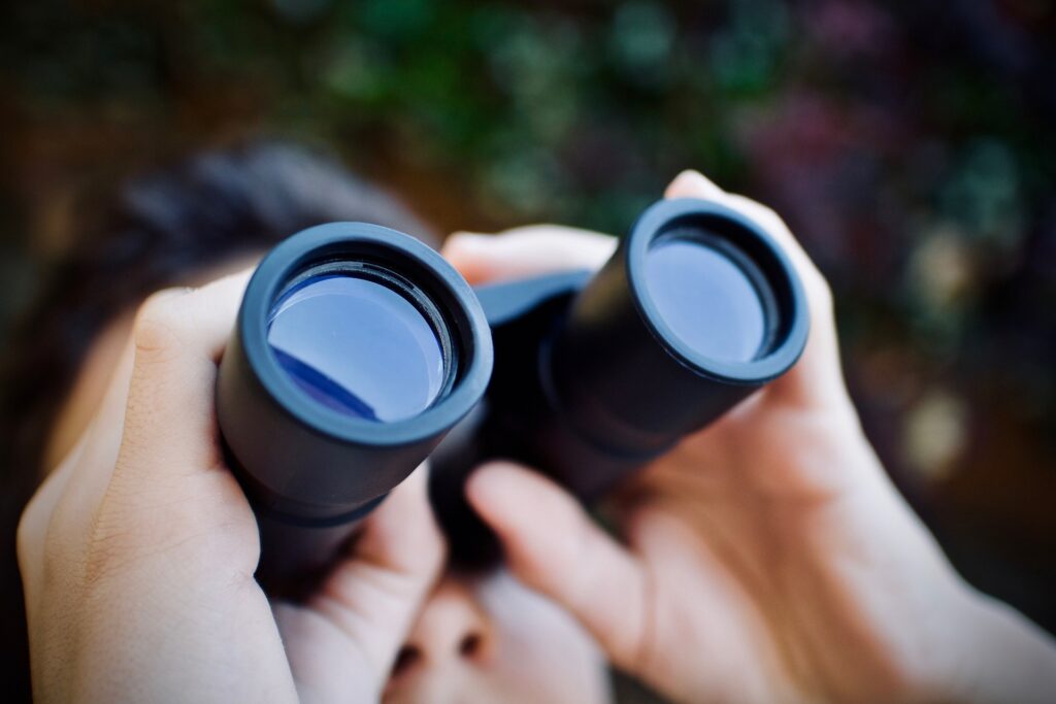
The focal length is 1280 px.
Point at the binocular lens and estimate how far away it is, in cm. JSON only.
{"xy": [360, 343], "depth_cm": 30.4}
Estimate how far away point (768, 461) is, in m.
0.413
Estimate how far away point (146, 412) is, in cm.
29.4
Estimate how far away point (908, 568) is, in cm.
41.5
